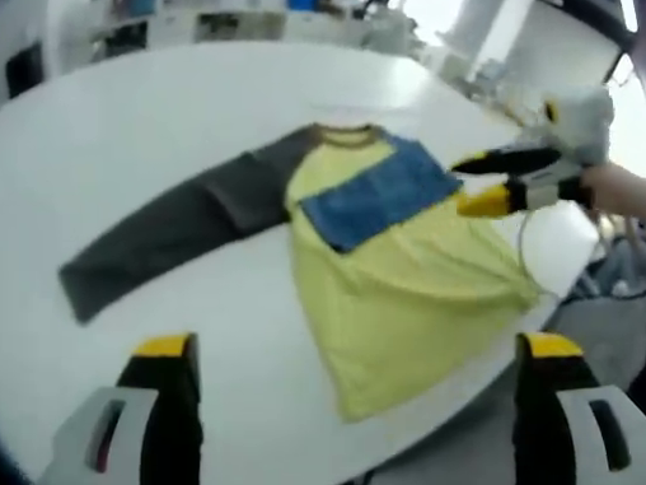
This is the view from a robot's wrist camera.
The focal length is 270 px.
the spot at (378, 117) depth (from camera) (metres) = 0.56
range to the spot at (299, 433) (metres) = 0.20
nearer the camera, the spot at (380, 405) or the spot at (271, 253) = spot at (380, 405)
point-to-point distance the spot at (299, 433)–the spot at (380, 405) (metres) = 0.08
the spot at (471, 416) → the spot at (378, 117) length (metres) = 0.59
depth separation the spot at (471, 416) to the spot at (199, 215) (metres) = 0.09
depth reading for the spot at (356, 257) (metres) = 0.31
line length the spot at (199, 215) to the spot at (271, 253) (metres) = 0.10
